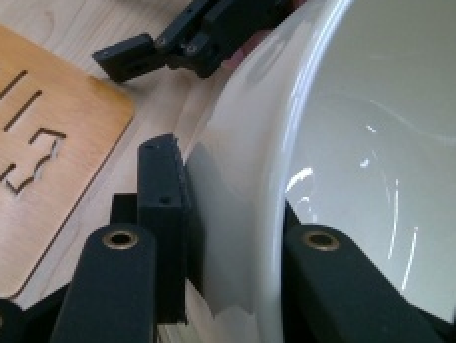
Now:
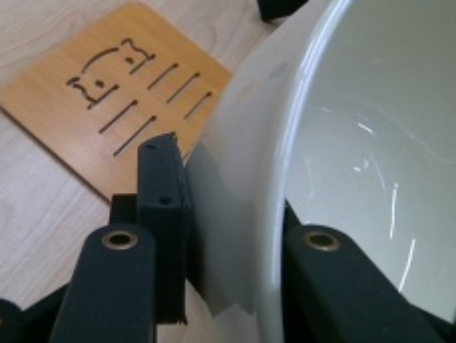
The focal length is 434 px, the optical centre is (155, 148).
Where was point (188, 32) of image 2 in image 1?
[17, 24]
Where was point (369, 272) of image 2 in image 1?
on the gripper
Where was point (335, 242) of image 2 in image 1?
on the gripper
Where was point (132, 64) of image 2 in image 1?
out of view
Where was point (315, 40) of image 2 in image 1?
moved
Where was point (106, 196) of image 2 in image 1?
out of view
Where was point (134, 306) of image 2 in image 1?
on the gripper
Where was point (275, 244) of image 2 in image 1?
on the gripper
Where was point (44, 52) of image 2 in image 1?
out of view
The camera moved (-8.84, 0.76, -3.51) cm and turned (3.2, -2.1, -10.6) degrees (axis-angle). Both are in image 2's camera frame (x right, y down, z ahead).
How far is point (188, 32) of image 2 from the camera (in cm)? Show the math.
Match in image 1: (17, 24)
Lens distortion: small
Corrected for the turn = (17, 24) rotated by (-3.2, 2.1, 10.6) degrees = (58, 30)
Shift in x = 58 - 188 = -130 px
Pixels from centre = 58 - 155 = -97 px
Depth = (focal length * move right - pixels from centre * move ahead) / shift = (434 * (-8.84) - (-97) * (-3.51)) / (-130) = (-3836.56 - 340.47) / (-130) = -4177.03 / (-130) = 32.1 cm
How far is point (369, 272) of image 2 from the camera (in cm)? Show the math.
Match in image 1: it moves with the camera, so can't triangulate
Estimated depth ≈ 6.5 cm
